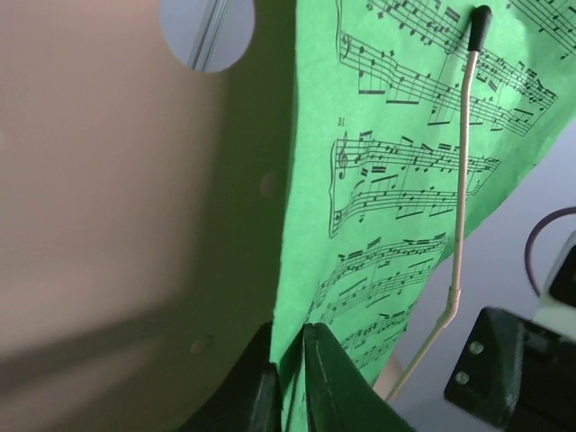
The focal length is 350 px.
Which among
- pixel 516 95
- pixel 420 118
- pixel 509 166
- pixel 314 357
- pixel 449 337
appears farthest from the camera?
pixel 449 337

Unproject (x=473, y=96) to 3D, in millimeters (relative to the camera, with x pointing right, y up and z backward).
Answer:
(73, 47, -137)

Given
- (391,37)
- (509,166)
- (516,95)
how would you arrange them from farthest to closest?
(509,166) → (516,95) → (391,37)

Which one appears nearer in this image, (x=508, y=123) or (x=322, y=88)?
(x=322, y=88)

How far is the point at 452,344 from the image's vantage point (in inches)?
26.36

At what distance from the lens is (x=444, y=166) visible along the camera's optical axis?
144 millimetres

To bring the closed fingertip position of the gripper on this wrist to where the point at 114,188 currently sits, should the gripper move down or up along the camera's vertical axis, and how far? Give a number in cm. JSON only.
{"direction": "up", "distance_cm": 4.0}

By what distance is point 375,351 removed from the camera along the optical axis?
19.1 centimetres

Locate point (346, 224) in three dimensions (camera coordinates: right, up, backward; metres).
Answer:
(0.019, -0.002, -0.114)

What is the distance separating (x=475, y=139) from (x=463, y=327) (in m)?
0.609

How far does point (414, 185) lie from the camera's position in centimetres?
13.7

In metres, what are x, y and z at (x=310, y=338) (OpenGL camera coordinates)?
(0.005, -0.028, -0.081)

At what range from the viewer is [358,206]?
11.7 cm

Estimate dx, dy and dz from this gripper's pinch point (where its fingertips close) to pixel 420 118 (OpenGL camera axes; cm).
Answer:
(4.4, 6.7, -2.4)

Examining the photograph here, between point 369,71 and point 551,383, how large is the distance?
0.736ft

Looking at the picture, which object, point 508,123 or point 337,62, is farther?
point 508,123

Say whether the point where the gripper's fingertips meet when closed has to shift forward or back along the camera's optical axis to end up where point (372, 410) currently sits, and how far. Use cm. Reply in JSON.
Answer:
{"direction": "back", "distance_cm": 4.3}

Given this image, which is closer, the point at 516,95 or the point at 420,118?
the point at 420,118

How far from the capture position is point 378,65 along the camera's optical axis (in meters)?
0.095

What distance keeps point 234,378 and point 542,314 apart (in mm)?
244

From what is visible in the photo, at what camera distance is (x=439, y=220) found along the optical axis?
162 millimetres

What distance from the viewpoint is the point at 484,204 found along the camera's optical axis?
198 mm

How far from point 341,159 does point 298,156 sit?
0.018m

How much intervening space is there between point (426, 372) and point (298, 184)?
75.0 centimetres

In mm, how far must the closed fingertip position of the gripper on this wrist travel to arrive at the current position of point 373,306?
79

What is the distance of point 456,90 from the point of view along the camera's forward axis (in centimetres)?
12.6

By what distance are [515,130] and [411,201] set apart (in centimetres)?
7.9
